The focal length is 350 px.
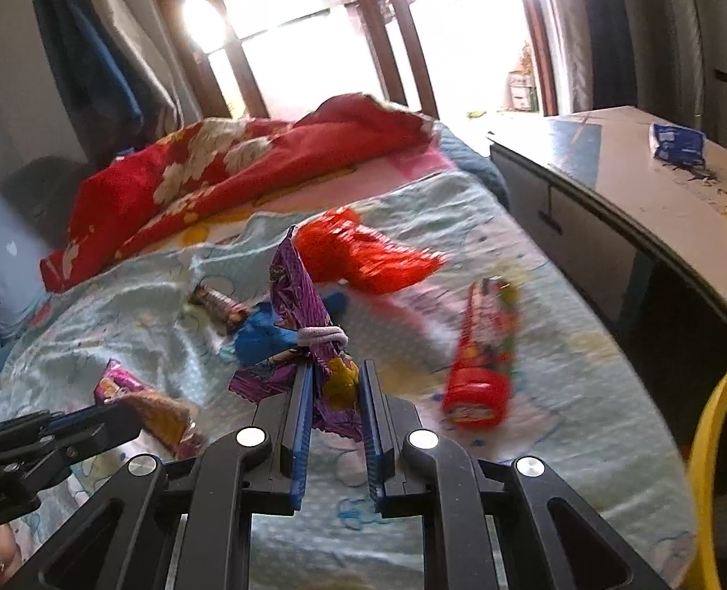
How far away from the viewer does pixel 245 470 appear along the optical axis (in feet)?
0.22

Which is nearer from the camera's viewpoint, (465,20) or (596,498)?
(596,498)

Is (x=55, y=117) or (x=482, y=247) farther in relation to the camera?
(x=55, y=117)

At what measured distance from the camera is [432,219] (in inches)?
12.89

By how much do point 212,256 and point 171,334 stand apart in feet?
0.35

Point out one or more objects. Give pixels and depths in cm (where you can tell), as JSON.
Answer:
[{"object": "desk", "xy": [621, 182], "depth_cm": 54.6}, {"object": "white hair tie", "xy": [322, 335]}, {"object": "yellow-rimmed bin", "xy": [707, 424]}, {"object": "purple snack bag", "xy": [302, 297], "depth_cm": 13.0}]

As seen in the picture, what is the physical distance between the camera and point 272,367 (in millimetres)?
124

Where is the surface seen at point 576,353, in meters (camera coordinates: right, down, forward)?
(0.127, 0.035, 0.181)

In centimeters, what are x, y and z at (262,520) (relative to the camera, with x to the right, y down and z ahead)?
(-4.9, 11.5, 14.7)

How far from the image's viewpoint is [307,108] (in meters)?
1.50

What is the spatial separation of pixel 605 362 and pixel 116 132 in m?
1.46

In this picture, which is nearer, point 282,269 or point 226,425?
point 282,269

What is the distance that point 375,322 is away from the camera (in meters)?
0.24

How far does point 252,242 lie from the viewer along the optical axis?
1.186 ft

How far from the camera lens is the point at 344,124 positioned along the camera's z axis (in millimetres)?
540

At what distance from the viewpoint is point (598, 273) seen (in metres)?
0.63

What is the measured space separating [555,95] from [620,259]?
4.740 ft

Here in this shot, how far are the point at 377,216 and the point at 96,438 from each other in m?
0.31
